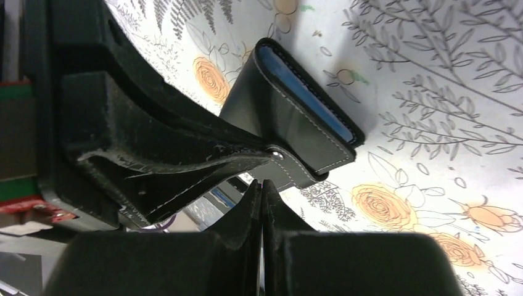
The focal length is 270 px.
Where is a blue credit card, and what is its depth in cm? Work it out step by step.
Pixel: (273, 61)
Endpoints: (259, 48), (350, 142)
Size in the image = sqrt((350 - 259)**2 + (142 - 48)**2) = 131 px
Physical size ~ 6.6 cm
Depth = focal length * physical size / size in the image = 270 * 6.6 / 131 = 13.6 cm
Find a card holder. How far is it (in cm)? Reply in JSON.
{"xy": [278, 106], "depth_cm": 13.8}
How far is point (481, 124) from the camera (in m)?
0.097
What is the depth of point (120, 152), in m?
0.064
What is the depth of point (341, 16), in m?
0.106
